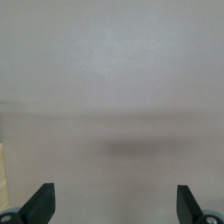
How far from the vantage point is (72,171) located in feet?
2.044

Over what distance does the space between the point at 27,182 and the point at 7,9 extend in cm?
48.2

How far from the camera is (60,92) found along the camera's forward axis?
1.920ft

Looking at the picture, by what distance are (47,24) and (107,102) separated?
10.08 inches

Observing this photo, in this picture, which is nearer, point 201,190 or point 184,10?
point 184,10

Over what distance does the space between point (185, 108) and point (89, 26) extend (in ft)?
1.109

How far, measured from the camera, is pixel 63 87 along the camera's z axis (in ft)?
1.911

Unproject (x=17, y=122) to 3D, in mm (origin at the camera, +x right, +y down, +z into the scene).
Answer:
(-267, 30, 611)

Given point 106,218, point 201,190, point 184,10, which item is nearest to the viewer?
point 184,10

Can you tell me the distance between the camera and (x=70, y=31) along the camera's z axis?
1.822ft

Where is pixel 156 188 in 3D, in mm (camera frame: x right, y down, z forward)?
(134, 230, 610)

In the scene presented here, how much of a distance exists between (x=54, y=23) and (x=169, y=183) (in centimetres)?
55.2

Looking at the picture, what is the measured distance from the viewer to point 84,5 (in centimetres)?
54.2

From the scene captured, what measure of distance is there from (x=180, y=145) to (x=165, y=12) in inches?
14.33

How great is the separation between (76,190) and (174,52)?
485 millimetres

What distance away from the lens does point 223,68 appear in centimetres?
53.5

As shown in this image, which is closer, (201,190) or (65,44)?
(65,44)

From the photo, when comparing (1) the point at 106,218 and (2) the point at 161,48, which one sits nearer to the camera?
(2) the point at 161,48

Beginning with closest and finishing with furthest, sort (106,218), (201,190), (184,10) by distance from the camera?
(184,10), (201,190), (106,218)

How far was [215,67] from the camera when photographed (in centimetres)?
53.7

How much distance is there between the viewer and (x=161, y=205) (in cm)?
61.8

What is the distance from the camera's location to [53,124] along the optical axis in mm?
603

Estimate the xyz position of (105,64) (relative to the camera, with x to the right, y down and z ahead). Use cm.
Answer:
(-1.6, -12.7, 56.2)
